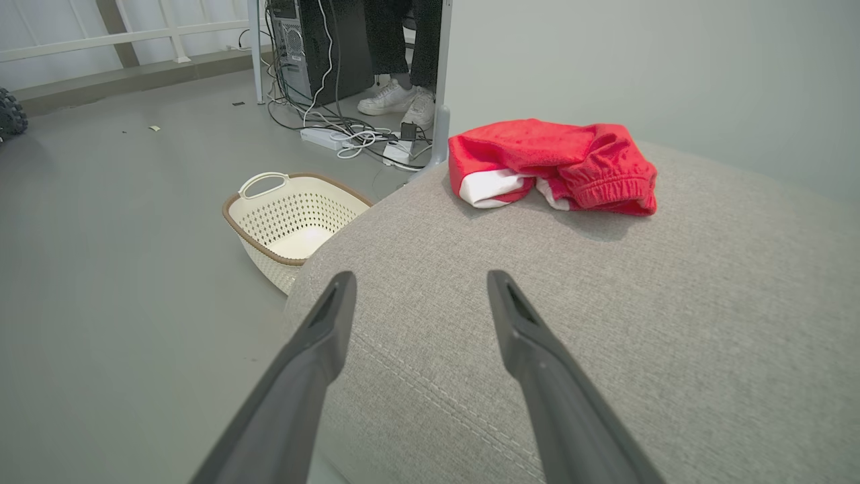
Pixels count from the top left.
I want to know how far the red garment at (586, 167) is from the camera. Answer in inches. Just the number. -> 9.4
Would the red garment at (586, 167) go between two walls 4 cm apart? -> No.
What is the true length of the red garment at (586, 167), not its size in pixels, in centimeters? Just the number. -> 16.1
